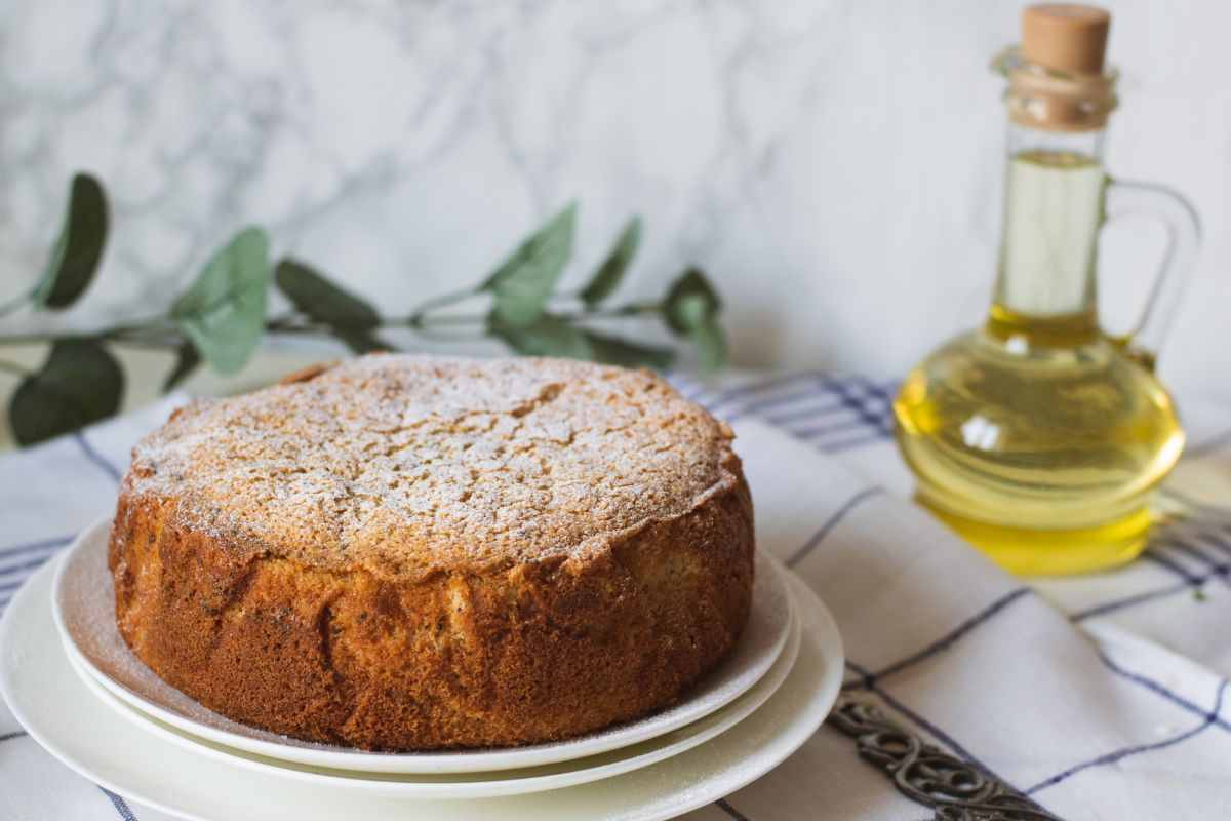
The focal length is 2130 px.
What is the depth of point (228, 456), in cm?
69.3
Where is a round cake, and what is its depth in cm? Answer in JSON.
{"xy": [433, 551], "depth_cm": 63.9}
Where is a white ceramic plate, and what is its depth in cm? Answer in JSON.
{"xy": [192, 719], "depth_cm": 64.1}
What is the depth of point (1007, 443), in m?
0.836
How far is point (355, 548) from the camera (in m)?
0.642
